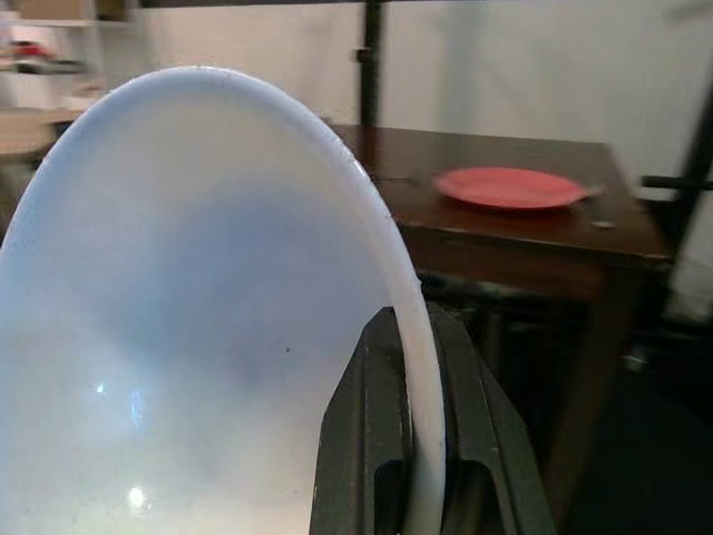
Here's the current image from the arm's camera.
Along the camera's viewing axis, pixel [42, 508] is 13 cm out.
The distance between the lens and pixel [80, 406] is 14 cm.
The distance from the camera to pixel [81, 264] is 14 cm.
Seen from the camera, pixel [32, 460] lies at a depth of 13 cm.
